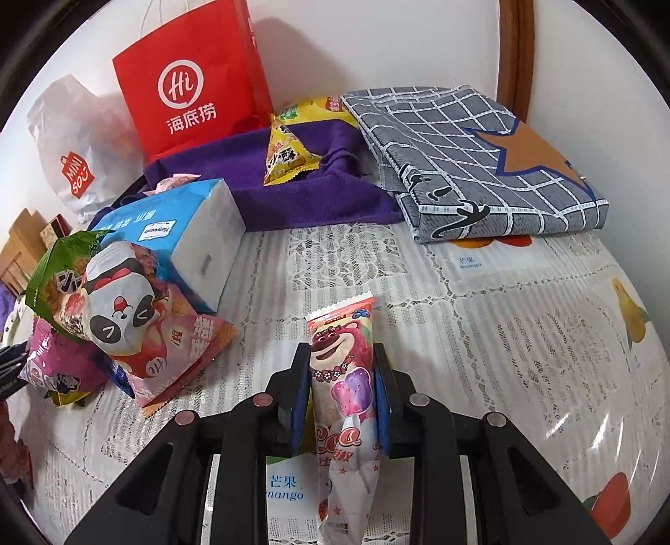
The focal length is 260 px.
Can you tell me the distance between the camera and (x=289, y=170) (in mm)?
247

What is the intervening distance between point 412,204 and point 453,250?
49 millimetres

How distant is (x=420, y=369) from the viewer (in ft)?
0.395

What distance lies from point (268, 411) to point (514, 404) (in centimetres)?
11.5

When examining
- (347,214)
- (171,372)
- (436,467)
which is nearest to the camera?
(436,467)

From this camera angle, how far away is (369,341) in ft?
0.367

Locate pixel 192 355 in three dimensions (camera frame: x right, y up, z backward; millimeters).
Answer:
(-76, -36, -113)

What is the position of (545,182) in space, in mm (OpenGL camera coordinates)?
(213, 106, -191)

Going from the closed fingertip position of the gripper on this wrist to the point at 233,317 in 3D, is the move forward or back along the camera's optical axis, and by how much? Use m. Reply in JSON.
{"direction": "forward", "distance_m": 0.023}

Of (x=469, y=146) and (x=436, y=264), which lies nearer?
(x=436, y=264)

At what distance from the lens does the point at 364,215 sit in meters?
0.197

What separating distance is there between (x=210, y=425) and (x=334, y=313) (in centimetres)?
7.9

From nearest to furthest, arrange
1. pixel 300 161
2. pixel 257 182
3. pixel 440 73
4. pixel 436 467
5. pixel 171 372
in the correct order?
1. pixel 436 467
2. pixel 171 372
3. pixel 300 161
4. pixel 257 182
5. pixel 440 73

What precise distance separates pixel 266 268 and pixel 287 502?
0.146 m

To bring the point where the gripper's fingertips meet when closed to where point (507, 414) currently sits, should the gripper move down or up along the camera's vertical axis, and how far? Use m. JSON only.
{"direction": "down", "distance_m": 0.027}

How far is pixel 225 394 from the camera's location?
0.119 metres

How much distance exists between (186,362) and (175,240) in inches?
2.57

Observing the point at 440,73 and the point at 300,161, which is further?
the point at 440,73

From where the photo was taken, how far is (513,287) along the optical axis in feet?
0.476

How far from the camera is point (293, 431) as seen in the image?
0.069 meters

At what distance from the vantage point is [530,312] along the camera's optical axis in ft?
0.429

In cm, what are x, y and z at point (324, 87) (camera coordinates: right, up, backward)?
(-2.9, 36.0, -37.0)

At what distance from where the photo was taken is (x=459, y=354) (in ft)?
0.402

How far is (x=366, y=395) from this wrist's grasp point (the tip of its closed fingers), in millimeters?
39

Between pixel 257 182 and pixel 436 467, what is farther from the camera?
pixel 257 182

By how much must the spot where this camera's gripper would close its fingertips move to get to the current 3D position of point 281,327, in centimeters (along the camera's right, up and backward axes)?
(-3.5, 1.2, -1.6)

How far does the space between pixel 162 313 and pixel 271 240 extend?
112 millimetres
